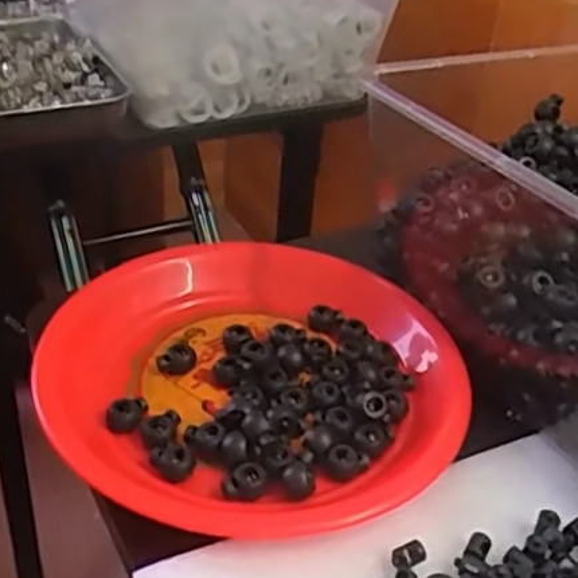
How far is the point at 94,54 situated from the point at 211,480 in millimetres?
525

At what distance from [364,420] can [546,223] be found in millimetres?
157

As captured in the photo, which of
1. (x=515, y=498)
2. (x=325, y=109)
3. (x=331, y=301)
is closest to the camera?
(x=515, y=498)

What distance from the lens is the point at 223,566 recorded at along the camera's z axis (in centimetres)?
34.5

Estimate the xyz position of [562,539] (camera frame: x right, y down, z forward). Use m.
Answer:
(0.123, 0.112, 0.362)

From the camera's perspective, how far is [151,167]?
791 millimetres

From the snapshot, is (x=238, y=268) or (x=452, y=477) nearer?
(x=452, y=477)

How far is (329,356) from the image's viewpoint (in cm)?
46.5

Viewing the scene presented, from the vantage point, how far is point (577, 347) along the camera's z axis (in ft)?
1.323

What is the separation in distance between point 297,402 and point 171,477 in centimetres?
7.9

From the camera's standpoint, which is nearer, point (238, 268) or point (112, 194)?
point (238, 268)

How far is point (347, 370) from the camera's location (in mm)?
453

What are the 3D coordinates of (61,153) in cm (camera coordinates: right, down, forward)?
(-21.0, -12.5, 71.9)

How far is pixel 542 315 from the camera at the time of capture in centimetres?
42.5

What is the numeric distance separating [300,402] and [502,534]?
12.1 centimetres

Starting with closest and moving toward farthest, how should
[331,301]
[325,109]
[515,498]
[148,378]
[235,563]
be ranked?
[235,563] < [515,498] < [148,378] < [331,301] < [325,109]

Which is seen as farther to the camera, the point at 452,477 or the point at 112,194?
the point at 112,194

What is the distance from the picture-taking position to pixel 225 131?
772mm

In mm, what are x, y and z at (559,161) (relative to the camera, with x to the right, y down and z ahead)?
(167, -79, 488)

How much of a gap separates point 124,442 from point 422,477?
153 millimetres

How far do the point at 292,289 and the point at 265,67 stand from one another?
31.3 centimetres

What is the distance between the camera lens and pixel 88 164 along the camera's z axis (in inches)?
29.83

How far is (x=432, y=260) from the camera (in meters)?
0.481
